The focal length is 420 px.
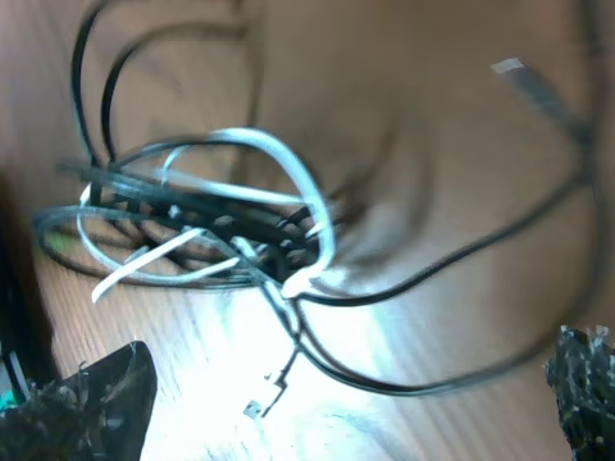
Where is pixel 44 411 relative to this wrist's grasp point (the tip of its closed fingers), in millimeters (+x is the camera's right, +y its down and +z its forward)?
(-49, -6, -26)

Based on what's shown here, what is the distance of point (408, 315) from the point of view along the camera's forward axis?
0.22 metres

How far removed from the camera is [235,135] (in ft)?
0.91

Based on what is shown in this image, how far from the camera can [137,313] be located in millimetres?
294

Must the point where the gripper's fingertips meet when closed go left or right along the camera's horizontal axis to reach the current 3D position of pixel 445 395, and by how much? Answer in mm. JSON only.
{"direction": "right", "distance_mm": 62}

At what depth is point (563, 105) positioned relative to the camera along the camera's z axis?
0.641 ft

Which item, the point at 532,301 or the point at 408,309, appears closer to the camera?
the point at 532,301

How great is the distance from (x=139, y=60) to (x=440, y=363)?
296 mm

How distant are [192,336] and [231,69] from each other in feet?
0.58

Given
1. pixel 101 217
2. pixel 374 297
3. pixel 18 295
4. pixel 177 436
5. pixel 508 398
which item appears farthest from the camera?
pixel 18 295

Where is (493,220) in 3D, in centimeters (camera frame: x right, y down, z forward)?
(9.5, -0.5, 20.4)

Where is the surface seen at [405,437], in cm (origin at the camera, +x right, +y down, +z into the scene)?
(5.1, 10.7, 21.1)

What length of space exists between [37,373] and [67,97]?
0.698 ft

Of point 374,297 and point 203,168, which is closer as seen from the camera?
point 374,297

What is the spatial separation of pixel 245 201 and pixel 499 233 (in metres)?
0.15

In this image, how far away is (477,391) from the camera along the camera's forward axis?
199mm

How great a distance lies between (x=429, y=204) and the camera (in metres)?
0.22

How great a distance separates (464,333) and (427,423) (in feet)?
0.16

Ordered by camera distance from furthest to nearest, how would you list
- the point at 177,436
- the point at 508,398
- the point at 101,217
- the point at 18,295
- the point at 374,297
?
the point at 18,295 → the point at 101,217 → the point at 177,436 → the point at 374,297 → the point at 508,398

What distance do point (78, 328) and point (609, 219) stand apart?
34.3cm

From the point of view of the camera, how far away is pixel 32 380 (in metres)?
0.31

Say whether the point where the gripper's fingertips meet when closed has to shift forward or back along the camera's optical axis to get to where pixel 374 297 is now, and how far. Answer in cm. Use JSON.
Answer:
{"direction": "forward", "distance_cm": 13.1}

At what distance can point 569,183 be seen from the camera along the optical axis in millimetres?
191

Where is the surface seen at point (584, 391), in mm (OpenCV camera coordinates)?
(56, 33, 79)

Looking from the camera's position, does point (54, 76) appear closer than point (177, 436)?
No

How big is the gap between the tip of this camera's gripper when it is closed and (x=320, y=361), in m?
0.14

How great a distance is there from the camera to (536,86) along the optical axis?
20.2 cm
